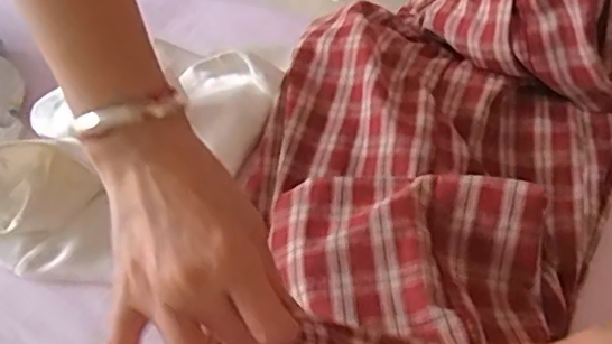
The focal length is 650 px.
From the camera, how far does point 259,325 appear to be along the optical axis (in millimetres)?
312

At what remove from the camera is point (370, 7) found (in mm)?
713

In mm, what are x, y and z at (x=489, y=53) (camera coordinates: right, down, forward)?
(176, -112, 616)

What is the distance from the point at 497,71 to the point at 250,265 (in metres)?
0.41

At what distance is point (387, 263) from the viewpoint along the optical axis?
439 millimetres

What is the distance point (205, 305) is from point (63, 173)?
30.8 cm

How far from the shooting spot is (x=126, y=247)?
33.3 cm

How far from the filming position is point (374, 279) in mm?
435

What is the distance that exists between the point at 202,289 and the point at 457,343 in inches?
6.54

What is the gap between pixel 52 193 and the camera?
56.1 centimetres

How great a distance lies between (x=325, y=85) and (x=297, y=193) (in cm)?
15.5

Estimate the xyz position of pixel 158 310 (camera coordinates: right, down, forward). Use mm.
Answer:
(-70, 68, 314)

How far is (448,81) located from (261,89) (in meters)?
0.18

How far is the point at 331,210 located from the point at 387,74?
191 mm

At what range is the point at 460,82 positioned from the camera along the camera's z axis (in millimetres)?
624

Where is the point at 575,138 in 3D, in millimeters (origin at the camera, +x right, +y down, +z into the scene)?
(251, -30, 591)

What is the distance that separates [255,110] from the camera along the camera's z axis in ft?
2.02

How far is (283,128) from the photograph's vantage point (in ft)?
1.98
